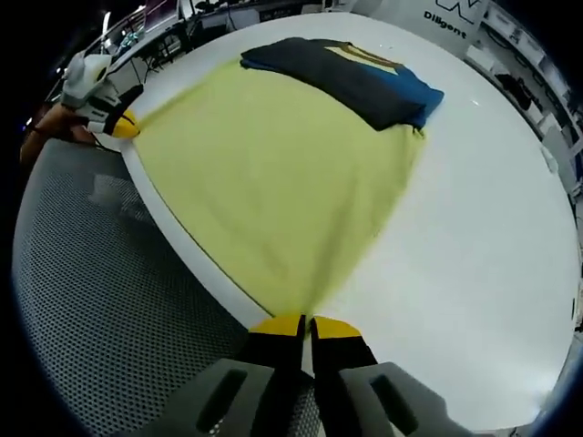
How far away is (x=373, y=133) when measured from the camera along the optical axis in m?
0.161

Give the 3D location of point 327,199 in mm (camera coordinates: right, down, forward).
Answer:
(20, -21, 143)

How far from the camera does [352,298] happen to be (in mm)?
120

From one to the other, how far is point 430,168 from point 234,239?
207 millimetres

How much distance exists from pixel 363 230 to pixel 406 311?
68 mm

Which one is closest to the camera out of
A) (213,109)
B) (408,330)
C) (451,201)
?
(408,330)

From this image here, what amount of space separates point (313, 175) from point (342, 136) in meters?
0.053

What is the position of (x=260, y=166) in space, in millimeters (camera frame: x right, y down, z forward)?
(-34, -50, 150)

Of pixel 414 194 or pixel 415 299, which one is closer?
pixel 415 299

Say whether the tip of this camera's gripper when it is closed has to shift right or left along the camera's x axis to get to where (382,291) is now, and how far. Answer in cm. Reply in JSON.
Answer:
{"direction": "right", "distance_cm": 4.4}

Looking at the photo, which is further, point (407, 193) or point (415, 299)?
point (407, 193)

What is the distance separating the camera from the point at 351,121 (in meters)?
0.166

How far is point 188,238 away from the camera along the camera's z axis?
137mm

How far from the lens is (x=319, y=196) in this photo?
0.143m

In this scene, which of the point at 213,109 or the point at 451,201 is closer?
the point at 451,201

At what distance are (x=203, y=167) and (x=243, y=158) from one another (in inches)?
1.52

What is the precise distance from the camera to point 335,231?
13.5 centimetres

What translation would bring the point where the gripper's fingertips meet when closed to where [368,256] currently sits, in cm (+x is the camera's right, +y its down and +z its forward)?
(3.6, -3.5, 0.2)

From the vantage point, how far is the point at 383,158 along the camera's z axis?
156 millimetres

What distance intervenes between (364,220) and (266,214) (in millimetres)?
73

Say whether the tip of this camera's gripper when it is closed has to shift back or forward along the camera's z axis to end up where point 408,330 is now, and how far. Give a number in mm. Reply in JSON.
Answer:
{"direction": "back", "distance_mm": 25}

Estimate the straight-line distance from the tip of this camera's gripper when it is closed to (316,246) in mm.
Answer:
43

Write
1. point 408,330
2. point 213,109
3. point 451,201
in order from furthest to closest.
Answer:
1. point 213,109
2. point 451,201
3. point 408,330

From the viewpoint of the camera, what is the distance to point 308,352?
10.4cm

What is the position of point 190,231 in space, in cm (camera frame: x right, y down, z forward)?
(-8.9, 0.3, 13.7)

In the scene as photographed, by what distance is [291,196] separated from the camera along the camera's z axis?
0.143 meters

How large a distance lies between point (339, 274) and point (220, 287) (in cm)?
8.4
